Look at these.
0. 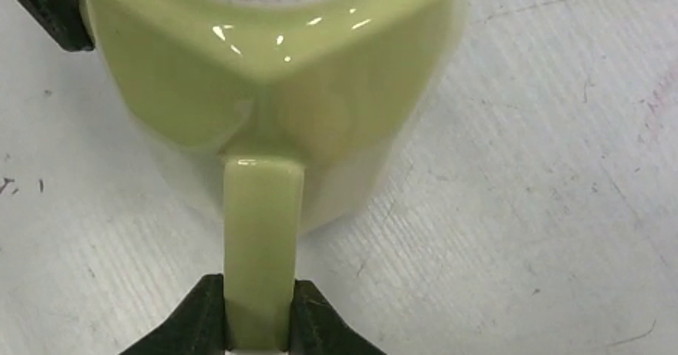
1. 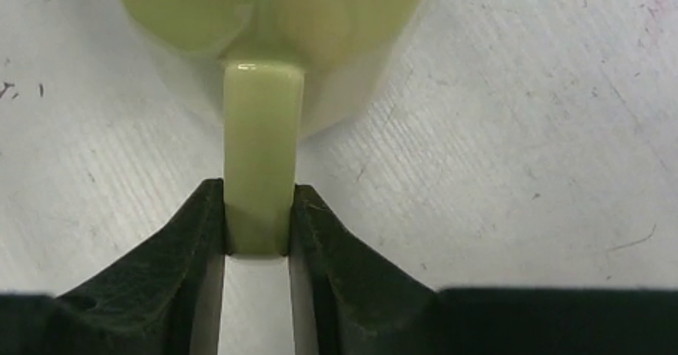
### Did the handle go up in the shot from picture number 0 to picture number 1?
Yes

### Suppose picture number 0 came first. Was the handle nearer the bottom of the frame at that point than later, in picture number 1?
Yes

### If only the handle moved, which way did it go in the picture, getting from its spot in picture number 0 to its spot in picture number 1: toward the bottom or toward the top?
Toward the top

